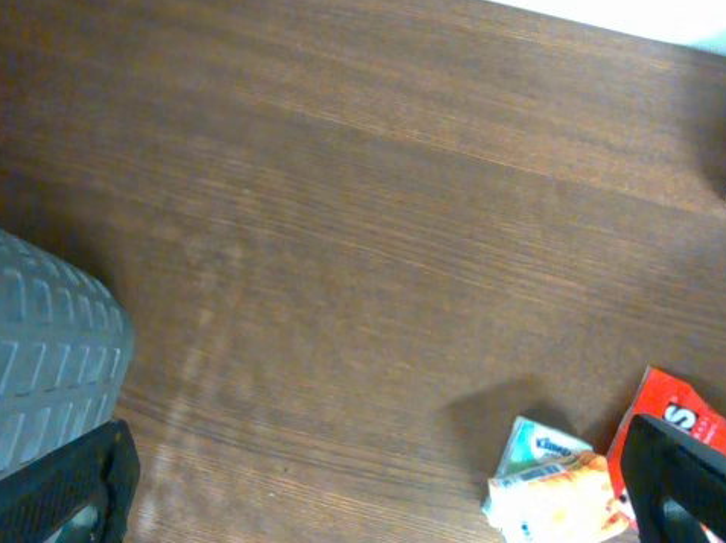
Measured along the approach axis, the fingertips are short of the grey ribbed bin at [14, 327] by 12.0 cm.
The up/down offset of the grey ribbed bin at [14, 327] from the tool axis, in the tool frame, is 5.1 cm down.
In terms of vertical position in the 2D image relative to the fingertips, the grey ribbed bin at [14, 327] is further up.
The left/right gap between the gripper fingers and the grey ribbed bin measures 17.0 cm to the left.
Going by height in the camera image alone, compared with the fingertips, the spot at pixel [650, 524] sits lower.
